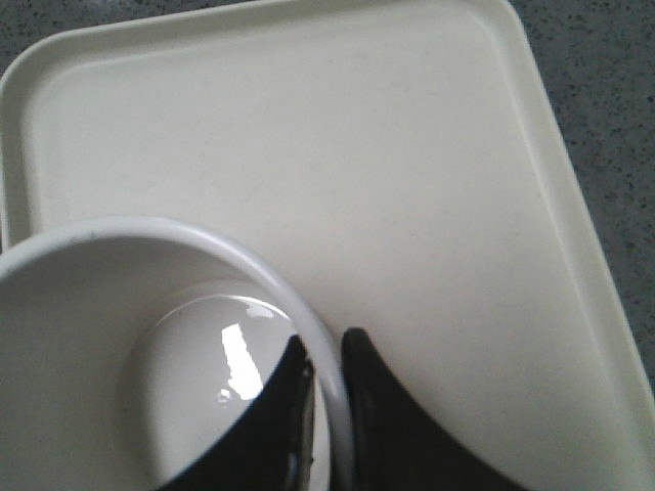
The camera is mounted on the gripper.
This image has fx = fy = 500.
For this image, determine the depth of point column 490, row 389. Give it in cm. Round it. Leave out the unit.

19

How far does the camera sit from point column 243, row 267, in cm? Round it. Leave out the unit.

11

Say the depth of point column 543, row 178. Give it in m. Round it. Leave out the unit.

0.21

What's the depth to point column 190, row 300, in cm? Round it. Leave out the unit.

18

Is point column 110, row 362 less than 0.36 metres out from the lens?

Yes

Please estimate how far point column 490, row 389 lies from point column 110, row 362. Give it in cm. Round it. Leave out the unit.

14

